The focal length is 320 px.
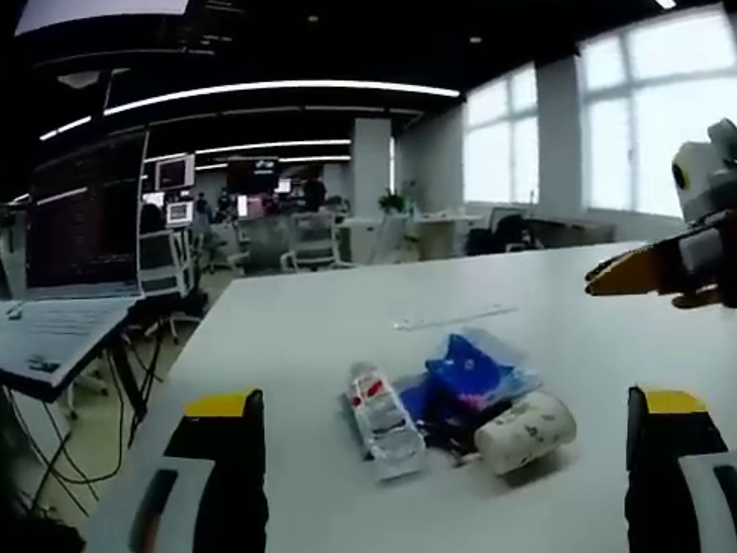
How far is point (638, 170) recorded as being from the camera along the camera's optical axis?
6.101ft

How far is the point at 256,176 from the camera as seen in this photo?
330.0 centimetres

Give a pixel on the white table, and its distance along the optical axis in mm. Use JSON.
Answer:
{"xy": [300, 339], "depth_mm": 619}

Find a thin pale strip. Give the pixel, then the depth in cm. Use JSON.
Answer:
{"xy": [453, 319], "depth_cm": 66.2}

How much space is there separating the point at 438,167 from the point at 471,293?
4992 mm

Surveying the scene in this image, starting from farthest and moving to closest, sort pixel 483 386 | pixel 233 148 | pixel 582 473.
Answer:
1. pixel 233 148
2. pixel 483 386
3. pixel 582 473

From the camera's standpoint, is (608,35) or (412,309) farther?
(608,35)

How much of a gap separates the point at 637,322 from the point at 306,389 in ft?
2.164

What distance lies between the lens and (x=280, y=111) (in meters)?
5.089

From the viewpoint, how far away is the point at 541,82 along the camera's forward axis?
8.851 feet

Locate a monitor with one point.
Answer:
[78, 225]

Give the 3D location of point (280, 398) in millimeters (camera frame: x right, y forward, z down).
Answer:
(-130, 421, 170)

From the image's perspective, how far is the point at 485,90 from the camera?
3.820m

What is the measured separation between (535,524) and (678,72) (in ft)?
9.881

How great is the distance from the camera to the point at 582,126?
7.632 feet

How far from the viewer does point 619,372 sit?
36.1 centimetres

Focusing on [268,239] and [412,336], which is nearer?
[412,336]

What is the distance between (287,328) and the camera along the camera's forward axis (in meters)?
0.674

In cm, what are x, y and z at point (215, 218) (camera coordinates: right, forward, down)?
(-280.7, 525.9, -97.9)

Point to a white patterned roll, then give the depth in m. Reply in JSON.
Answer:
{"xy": [526, 433], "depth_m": 0.240}

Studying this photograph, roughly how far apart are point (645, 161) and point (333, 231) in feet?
9.845

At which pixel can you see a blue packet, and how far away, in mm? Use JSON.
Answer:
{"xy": [473, 369], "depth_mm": 382}
